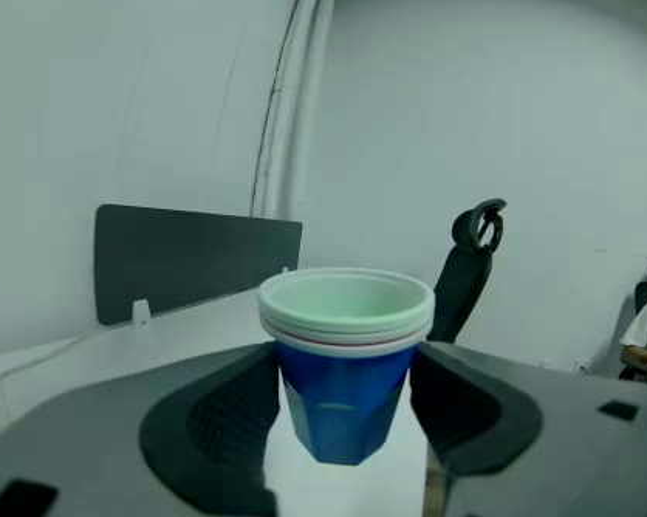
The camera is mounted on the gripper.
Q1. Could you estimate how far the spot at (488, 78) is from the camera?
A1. Approximately 859 millimetres.

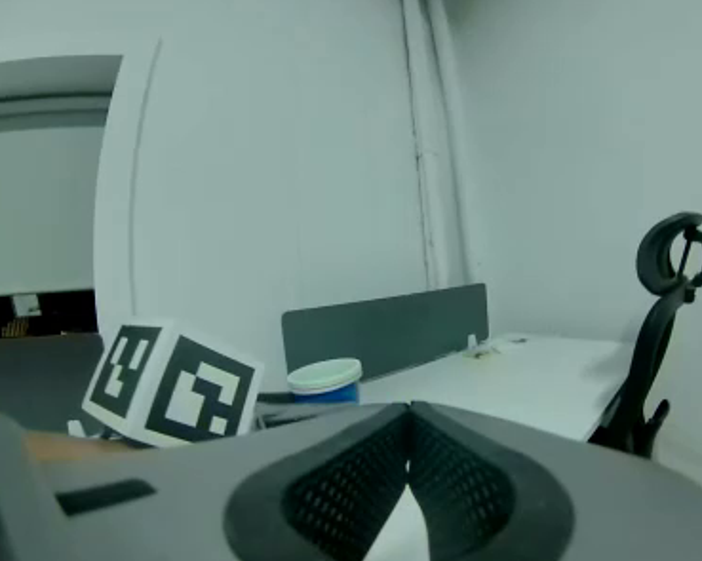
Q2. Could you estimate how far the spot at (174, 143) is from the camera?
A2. Approximately 747 millimetres.

